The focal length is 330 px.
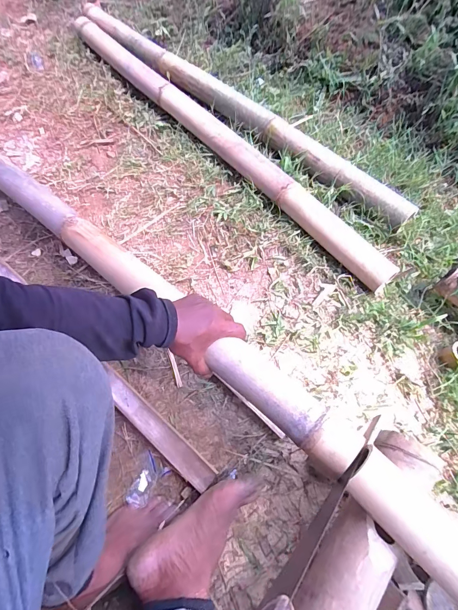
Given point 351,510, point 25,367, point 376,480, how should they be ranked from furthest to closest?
point 351,510 → point 376,480 → point 25,367

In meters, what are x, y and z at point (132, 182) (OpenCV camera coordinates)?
(-0.280, -0.356, 0.961)

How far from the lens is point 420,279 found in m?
0.787

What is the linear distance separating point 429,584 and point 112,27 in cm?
194.0

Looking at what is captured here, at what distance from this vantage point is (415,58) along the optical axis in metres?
1.024

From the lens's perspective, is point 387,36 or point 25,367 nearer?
point 25,367

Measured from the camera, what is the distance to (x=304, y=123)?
1.061 metres

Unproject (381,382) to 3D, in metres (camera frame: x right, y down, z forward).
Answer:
(0.302, 0.154, 0.656)

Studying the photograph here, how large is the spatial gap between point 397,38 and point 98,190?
1092 millimetres

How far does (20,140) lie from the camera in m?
1.070

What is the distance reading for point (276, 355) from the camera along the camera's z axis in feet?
2.258

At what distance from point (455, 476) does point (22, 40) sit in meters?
2.092

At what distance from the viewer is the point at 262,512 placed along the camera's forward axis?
0.550 m

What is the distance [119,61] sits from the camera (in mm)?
1189

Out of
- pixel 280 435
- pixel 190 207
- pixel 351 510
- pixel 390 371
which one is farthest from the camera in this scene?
pixel 190 207

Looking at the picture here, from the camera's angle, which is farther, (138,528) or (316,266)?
(316,266)

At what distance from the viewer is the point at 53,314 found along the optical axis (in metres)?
0.371

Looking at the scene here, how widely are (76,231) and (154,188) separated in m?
0.347

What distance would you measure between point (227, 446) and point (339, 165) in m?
0.775

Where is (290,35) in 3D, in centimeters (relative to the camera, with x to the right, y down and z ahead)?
(22.6, -99.3, 121.5)

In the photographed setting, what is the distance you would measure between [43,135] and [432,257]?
1214mm

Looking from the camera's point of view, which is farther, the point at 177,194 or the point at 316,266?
the point at 177,194

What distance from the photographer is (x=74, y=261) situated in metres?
0.811
